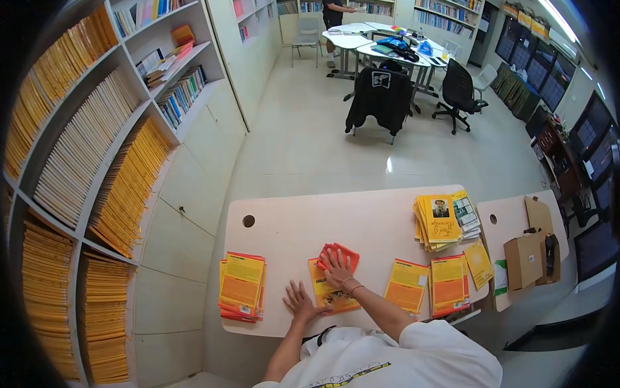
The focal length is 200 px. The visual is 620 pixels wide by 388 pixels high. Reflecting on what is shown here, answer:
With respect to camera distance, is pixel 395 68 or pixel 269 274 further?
pixel 395 68

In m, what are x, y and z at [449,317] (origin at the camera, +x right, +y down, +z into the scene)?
(0.655, 0.590, 0.655)

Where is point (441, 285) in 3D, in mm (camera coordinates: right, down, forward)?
(530, 376, 635)

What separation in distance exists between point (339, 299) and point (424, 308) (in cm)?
35.4

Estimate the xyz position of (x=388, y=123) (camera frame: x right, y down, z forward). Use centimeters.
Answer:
(78.7, -70.8, 185.1)

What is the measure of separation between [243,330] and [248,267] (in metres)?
0.276

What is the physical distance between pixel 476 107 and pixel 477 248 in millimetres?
2076

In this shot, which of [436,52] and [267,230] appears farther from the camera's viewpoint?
[436,52]

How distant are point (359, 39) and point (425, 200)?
1980 mm

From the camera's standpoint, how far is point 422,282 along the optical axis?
2.209ft

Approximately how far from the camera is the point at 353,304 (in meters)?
0.674

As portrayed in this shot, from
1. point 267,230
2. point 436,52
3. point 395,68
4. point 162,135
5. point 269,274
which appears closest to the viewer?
point 269,274

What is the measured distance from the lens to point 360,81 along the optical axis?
1.572 m

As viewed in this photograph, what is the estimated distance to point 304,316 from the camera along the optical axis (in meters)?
0.592

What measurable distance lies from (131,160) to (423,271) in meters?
1.586

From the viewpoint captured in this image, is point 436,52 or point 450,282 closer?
point 450,282

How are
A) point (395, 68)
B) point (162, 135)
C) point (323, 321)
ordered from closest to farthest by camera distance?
point (323, 321) < point (162, 135) < point (395, 68)

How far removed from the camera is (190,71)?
1236mm

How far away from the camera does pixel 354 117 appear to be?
74.71 inches

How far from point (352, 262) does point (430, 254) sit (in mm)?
359

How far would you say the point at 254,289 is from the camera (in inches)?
26.85

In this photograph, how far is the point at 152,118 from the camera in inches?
35.29

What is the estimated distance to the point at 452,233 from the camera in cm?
68.1
